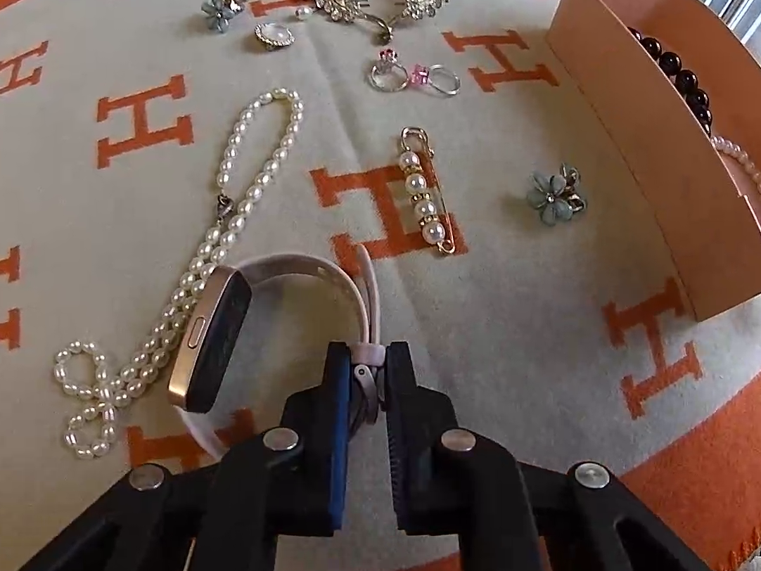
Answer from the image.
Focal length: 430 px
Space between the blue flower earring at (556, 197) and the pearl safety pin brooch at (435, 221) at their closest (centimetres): 3.3
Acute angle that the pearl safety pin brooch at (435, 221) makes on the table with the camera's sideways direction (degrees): 82
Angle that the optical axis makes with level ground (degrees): 71
